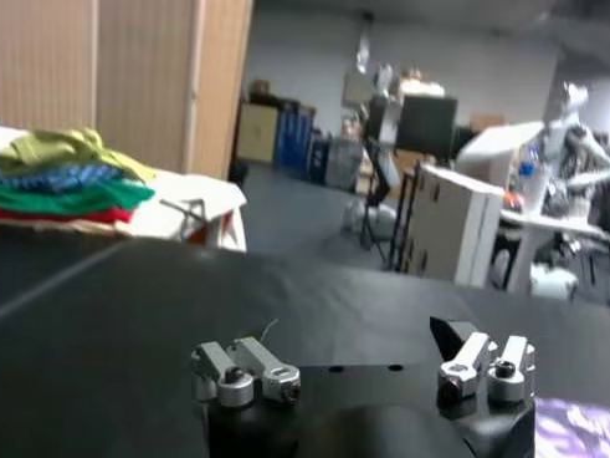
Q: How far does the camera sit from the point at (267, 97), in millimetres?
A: around 6729 mm
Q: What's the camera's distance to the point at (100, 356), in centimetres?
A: around 38 cm
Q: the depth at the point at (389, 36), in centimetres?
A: around 607 cm
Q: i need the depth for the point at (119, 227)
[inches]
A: around 27 in
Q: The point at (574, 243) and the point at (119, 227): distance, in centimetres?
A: around 230 cm
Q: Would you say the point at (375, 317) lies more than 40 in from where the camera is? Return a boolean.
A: false
